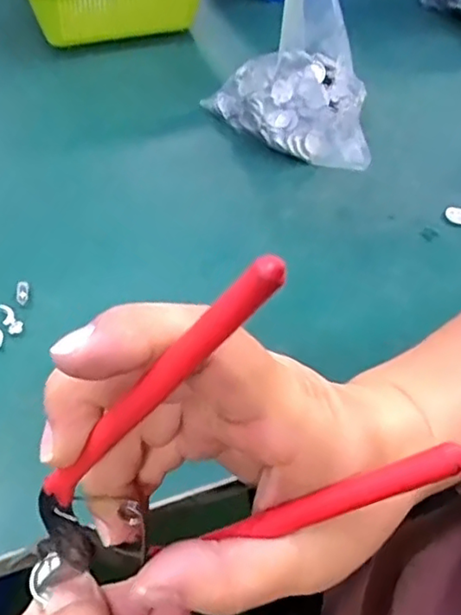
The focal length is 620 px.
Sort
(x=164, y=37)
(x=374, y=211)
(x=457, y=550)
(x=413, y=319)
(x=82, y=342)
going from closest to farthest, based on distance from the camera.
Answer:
1. (x=82, y=342)
2. (x=457, y=550)
3. (x=413, y=319)
4. (x=374, y=211)
5. (x=164, y=37)

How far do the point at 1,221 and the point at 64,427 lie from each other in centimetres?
28.9

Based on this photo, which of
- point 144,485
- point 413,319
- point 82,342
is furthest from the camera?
point 413,319

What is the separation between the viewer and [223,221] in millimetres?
429

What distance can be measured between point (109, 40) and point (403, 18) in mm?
313

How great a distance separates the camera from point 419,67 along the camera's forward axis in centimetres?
57.5

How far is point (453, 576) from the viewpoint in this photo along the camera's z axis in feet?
0.79

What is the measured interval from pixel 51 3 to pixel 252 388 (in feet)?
1.56

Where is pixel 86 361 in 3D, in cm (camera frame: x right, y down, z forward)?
(-3.4, 1.3, 14.8)

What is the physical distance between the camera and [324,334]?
0.37 metres

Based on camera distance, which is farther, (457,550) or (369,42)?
(369,42)

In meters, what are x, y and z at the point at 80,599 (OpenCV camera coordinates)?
(-0.051, 0.099, 0.212)

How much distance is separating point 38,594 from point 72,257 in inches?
9.05

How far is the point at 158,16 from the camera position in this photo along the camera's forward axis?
0.56m

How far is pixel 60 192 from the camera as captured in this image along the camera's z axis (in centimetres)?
43.8

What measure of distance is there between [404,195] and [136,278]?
0.21 metres

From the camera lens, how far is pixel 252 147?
0.48 m

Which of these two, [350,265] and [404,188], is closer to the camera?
[350,265]

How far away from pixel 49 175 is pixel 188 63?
0.20 m

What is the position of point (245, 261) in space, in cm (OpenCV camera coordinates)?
(0.9, -2.9, 38.7)

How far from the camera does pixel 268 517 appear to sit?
18.5 centimetres

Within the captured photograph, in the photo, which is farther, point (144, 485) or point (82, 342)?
point (144, 485)

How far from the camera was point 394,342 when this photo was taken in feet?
1.21
